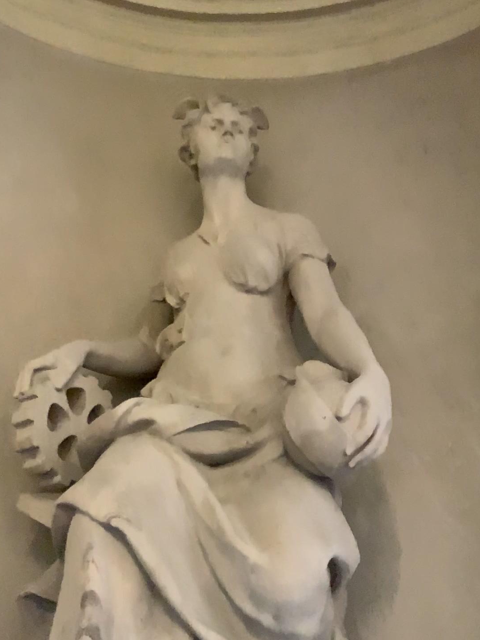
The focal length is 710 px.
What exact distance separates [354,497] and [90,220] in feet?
6.42

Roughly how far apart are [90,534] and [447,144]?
2679 millimetres

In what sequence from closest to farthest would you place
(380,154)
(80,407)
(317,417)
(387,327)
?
1. (317,417)
2. (80,407)
3. (387,327)
4. (380,154)

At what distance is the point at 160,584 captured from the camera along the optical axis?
200 centimetres

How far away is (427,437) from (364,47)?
228 cm

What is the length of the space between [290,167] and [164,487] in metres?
2.30

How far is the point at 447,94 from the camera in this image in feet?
12.3

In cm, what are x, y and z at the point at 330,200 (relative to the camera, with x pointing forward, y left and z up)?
(383, -49, 64)

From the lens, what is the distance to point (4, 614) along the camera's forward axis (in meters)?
3.05

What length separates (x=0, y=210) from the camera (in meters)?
3.59

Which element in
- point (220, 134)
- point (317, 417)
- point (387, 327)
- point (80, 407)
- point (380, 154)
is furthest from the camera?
point (380, 154)

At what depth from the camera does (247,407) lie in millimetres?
2670

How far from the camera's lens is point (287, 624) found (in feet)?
6.86

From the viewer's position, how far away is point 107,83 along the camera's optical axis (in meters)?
4.10

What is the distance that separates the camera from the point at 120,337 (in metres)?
3.56

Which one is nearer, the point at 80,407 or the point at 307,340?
the point at 80,407

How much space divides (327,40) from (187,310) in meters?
2.10

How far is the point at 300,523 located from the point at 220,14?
10.7ft

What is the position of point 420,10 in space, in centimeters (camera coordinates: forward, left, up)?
(396, -101, 173)

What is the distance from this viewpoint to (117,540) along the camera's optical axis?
2018 mm

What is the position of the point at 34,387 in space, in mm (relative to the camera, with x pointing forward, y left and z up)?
(2839, 819, -268)

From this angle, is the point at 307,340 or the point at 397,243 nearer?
the point at 307,340

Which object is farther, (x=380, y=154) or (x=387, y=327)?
(x=380, y=154)
